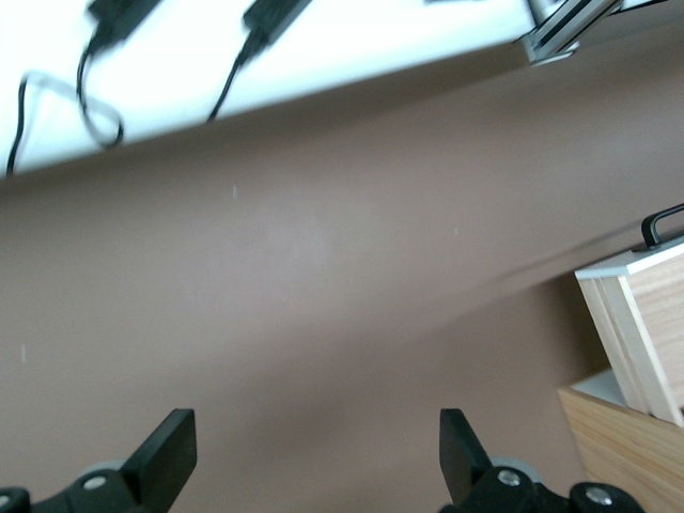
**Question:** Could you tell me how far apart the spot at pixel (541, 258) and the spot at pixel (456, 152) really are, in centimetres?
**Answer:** 19.4cm

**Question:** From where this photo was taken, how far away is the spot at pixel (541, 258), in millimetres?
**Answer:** 593mm

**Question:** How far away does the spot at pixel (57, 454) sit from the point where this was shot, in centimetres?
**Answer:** 49.3cm

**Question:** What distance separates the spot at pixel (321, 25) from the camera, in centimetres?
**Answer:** 46.7cm

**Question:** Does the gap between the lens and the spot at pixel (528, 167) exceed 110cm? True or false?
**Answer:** False

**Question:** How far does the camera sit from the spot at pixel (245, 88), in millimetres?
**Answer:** 485mm

